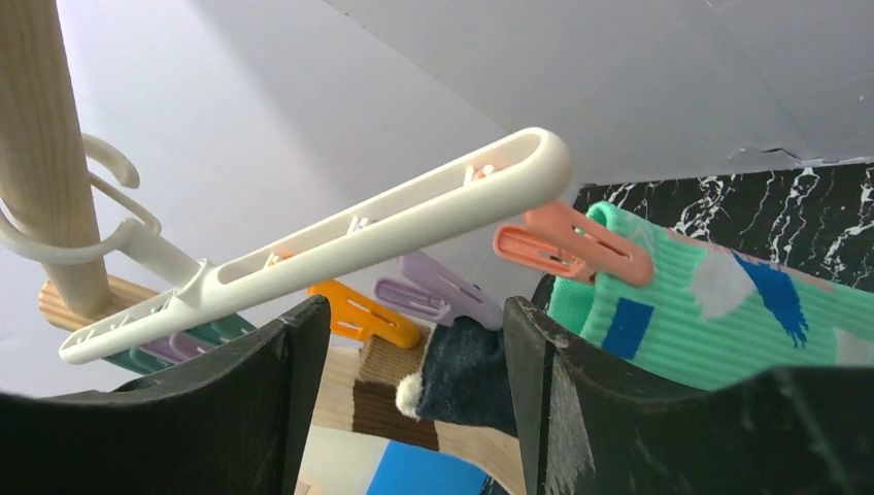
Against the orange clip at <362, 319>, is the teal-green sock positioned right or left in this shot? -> right
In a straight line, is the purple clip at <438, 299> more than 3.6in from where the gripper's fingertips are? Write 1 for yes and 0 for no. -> 0
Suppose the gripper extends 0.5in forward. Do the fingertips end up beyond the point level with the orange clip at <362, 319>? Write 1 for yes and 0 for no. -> 0
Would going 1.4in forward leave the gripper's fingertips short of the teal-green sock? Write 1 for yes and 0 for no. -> 0
